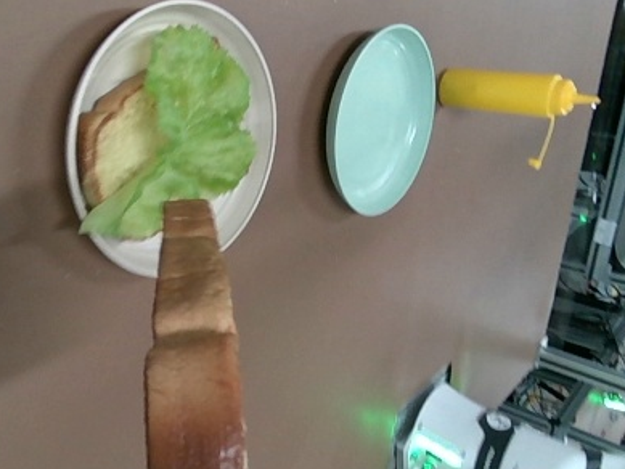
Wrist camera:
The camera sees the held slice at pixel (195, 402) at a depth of 12.1 cm.
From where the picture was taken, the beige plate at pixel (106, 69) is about 40.5 cm away.
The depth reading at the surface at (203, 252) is 17.3 cm.
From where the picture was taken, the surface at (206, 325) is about 14.0 cm away.
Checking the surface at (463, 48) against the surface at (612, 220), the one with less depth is the surface at (463, 48).
